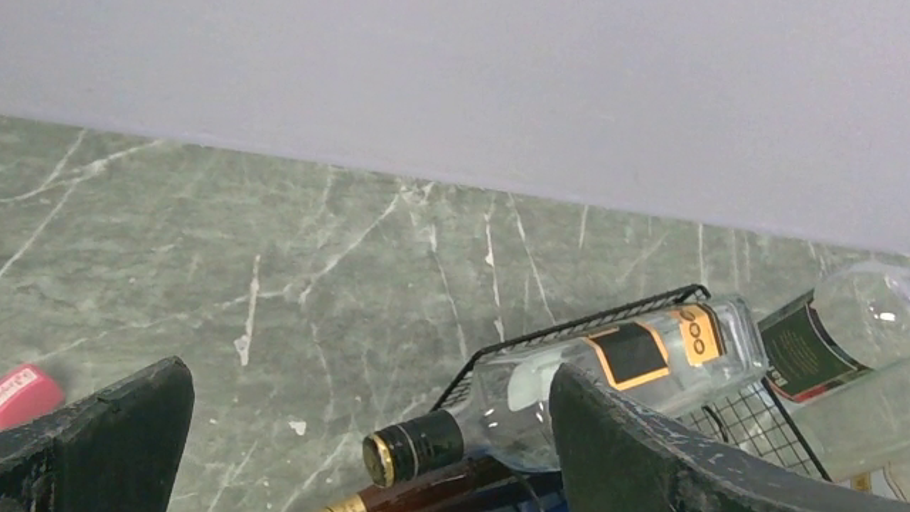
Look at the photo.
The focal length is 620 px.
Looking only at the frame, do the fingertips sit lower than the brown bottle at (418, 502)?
no
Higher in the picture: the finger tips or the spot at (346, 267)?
the spot at (346, 267)
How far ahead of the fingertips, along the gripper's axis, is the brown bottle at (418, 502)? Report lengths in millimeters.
about 72 mm
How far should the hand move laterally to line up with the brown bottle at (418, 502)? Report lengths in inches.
0.9 in to the right
